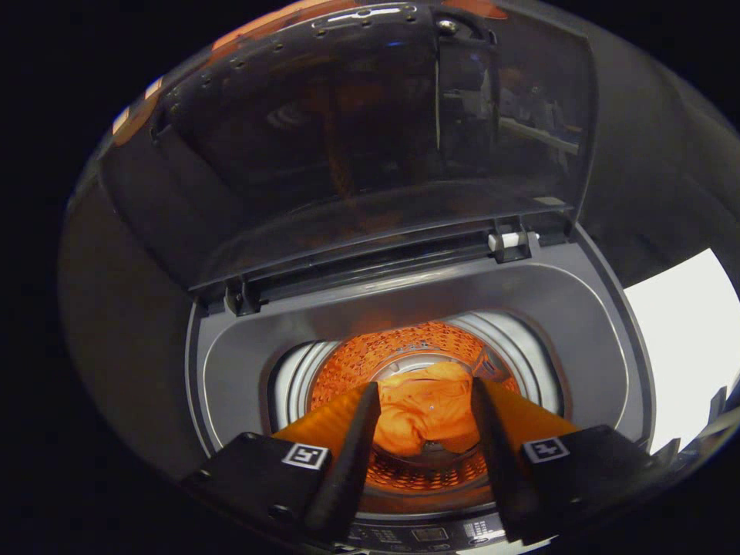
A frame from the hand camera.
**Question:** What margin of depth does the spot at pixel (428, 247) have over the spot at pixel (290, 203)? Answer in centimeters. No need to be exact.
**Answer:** Close to 3 cm.

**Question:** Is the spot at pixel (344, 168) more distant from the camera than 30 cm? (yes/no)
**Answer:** no

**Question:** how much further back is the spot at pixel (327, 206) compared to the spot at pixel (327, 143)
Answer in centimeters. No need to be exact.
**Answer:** Something like 4 cm.

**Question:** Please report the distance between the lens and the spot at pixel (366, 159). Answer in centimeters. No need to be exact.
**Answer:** 15 cm.

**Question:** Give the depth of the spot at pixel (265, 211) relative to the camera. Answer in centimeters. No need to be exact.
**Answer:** Close to 18 cm.

